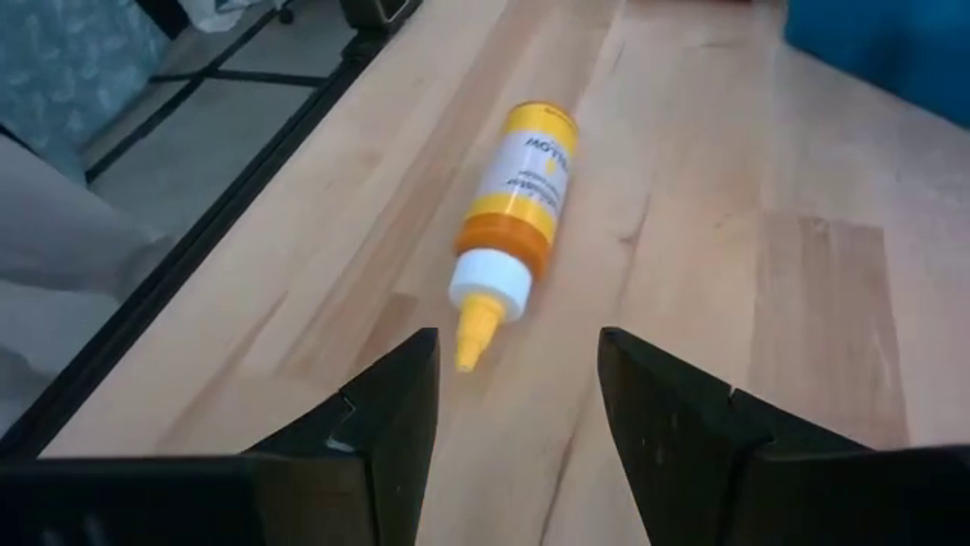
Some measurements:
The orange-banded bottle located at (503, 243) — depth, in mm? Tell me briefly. From the lens, the orange-banded bottle located at (503, 243) is about 170mm away.
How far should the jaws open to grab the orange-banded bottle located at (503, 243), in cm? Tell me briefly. The physical width of the orange-banded bottle located at (503, 243) comes out to 3.3cm.
